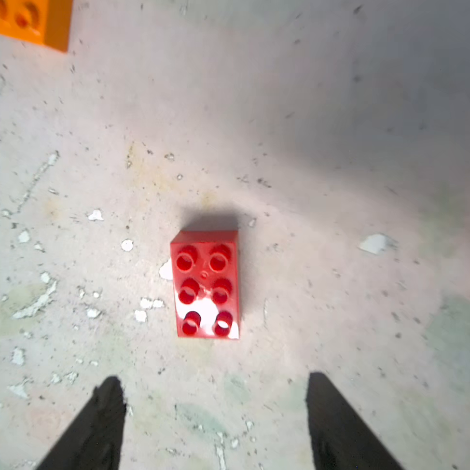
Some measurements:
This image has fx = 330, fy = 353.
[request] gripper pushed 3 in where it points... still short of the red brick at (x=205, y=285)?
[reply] No
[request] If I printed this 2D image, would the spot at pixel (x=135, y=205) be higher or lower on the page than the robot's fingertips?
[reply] Higher
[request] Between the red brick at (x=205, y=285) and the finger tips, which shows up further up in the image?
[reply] The red brick at (x=205, y=285)
